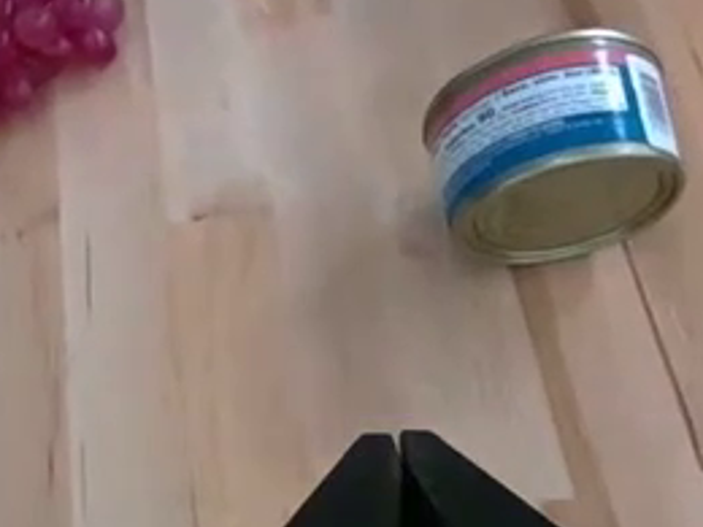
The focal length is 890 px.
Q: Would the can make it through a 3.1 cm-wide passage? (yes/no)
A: no
